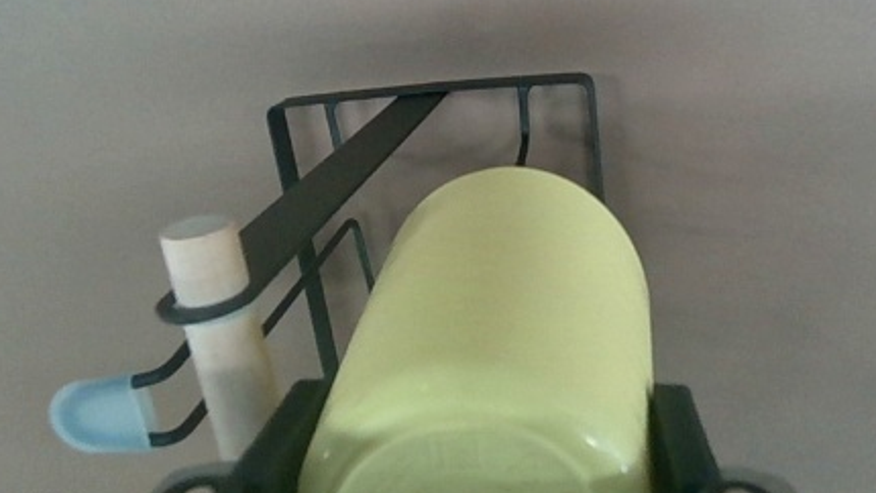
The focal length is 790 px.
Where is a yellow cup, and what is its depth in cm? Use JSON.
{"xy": [473, 481], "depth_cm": 11.7}
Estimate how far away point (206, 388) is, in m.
0.156
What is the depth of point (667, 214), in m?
0.320
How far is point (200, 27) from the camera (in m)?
0.321
